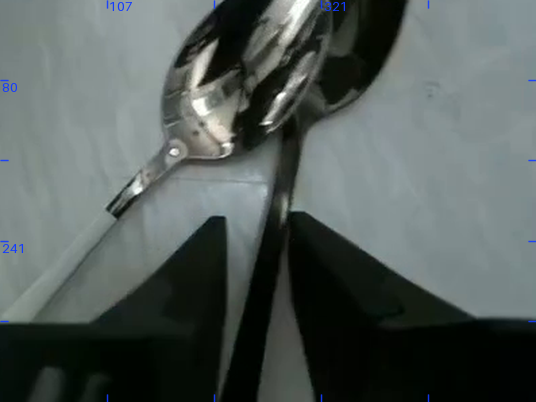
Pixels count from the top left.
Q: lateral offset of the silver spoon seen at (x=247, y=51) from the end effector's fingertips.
0.3 centimeters to the left

